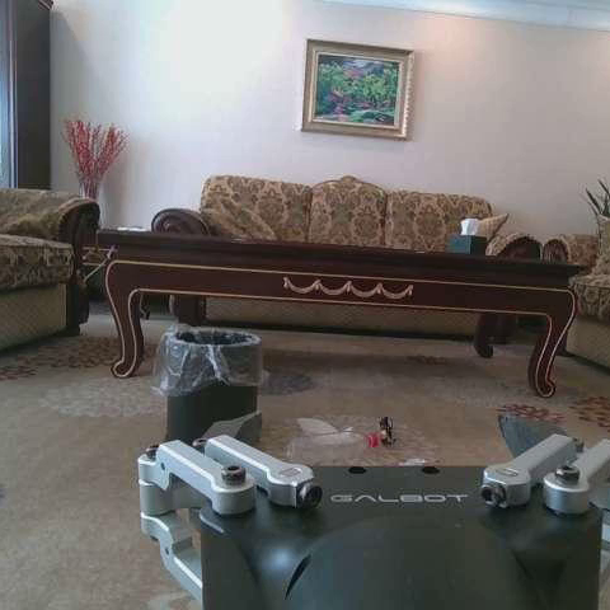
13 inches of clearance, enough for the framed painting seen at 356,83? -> No
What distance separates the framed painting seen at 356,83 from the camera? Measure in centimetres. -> ~364.7 centimetres
